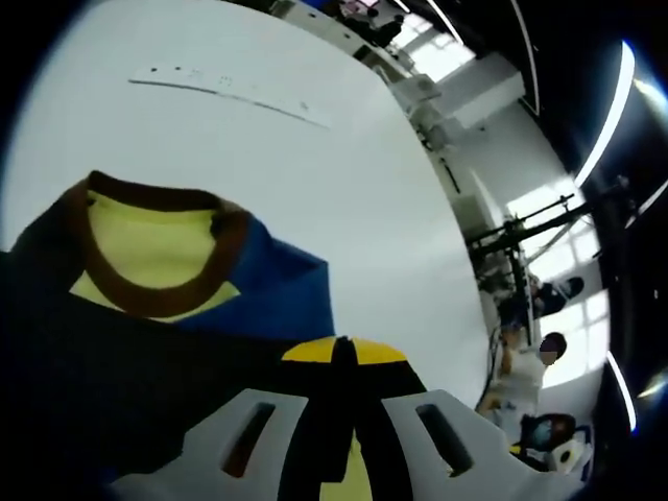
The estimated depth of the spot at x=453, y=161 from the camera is 3999 mm.
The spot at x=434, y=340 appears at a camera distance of 287 mm.
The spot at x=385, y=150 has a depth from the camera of 411 mm.
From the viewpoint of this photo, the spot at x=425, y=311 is 295 mm away.
